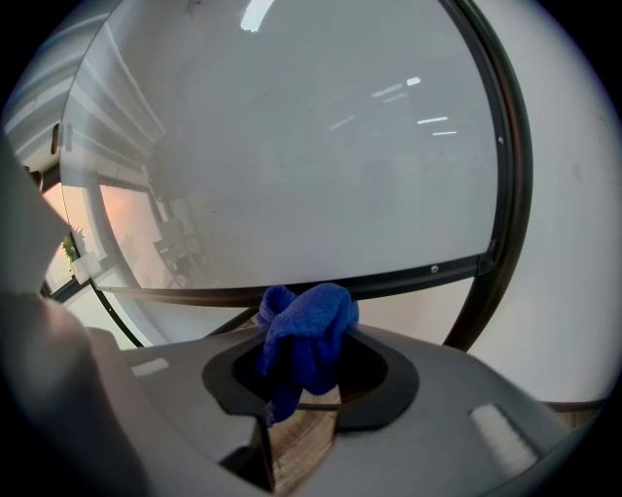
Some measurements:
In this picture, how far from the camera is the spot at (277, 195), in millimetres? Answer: 96 millimetres
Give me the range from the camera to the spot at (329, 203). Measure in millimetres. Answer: 95 millimetres
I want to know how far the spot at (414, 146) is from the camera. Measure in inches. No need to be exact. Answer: 3 inches
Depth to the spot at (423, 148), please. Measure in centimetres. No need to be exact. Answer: 7 centimetres
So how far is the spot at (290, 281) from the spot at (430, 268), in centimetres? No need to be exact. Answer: 11 centimetres
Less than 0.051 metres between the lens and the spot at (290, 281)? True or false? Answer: False
